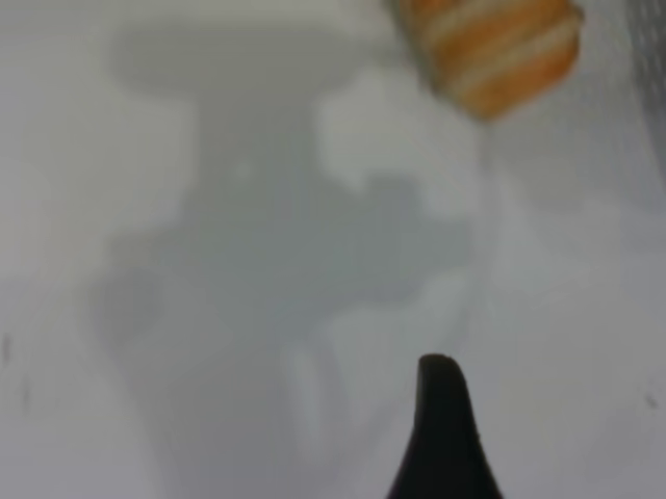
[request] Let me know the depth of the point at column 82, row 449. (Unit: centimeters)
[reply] 29.1
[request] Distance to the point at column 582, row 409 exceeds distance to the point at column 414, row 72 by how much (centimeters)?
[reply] 4.4
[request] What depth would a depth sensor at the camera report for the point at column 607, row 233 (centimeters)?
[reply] 30.1
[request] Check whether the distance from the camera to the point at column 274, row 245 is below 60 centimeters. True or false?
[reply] true
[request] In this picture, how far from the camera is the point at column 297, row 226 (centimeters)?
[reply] 28.2
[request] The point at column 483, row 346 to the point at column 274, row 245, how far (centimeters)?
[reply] 11.1
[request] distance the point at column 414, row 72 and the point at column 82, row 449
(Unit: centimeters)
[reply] 22.4
